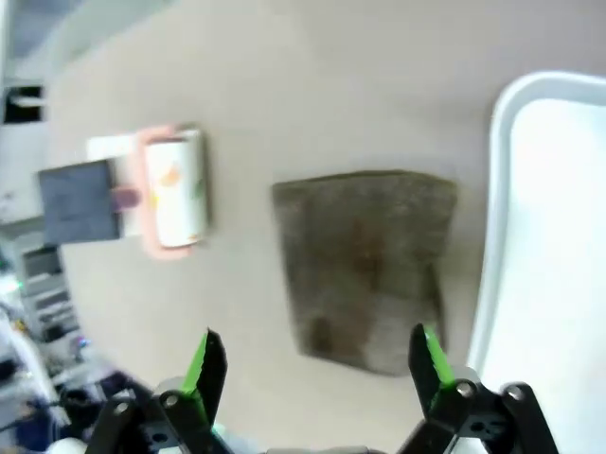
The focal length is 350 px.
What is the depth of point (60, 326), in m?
1.672
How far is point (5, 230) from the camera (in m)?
1.558
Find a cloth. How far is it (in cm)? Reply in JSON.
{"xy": [365, 265], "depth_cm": 28.1}
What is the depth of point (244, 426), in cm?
43.9
